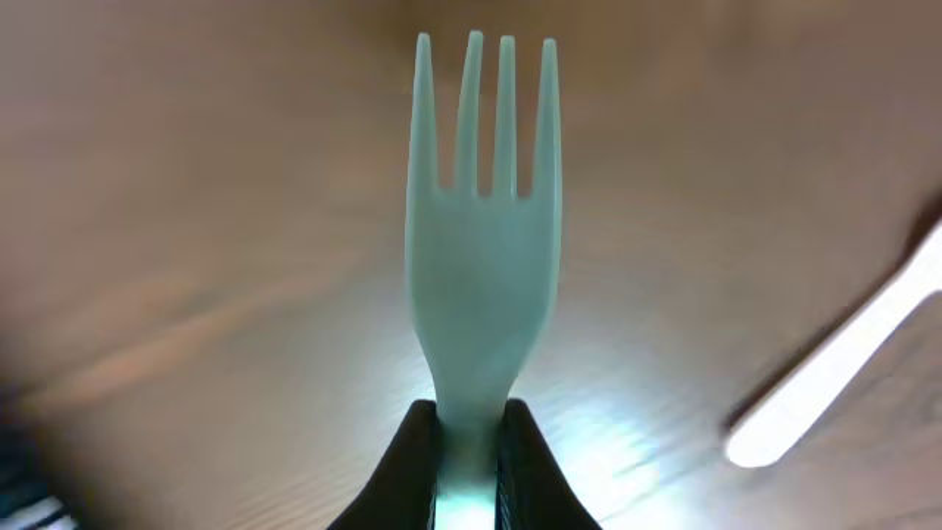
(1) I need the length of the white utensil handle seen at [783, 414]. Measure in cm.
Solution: Estimated 10.7 cm.
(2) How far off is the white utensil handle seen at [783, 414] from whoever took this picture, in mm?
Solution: It's roughly 208 mm from the lens.
